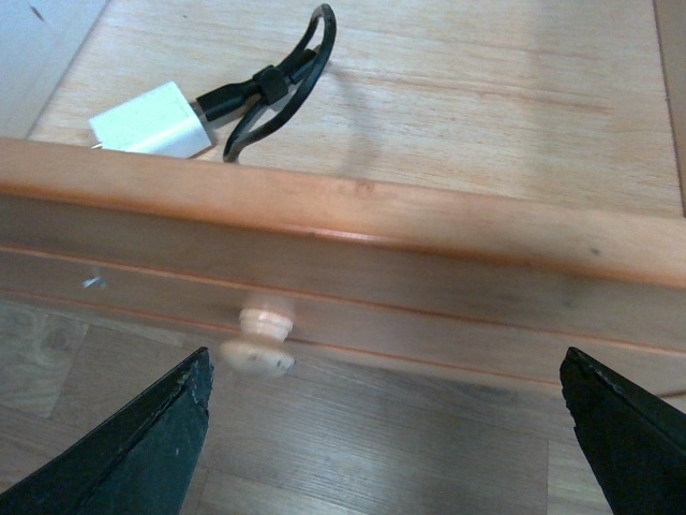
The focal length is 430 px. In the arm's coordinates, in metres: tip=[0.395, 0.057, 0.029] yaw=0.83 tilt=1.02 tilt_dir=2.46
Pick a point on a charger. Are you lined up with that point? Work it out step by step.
Charger: pixel (149, 120)
Spot straight below the gripper: (380, 462)
Gap right in the picture ≈ -0.108 m
Gap up in the picture ≈ 0.128 m
Picture right, in the arm's axes = (cos(yaw), sin(yaw)) = (cos(0.83), sin(0.83)) = (0.675, 0.738)
Picture up, in the arm's axes = (-sin(yaw), cos(yaw)) = (-0.738, 0.675)
Move = gap right * picture right + gap up * picture up = -0.108 * (0.675, 0.738) + 0.128 * (-0.738, 0.675) = (-0.167, 0.007) m
New position = tip + move = (0.395, 0.057) + (-0.167, 0.007) = (0.228, 0.064) m
Distance to move = sqrt((-0.167)^2 + 0.007^2) = 0.167 m
Lined up (within 0.02 m)? 0.167 >= 0.02, so no
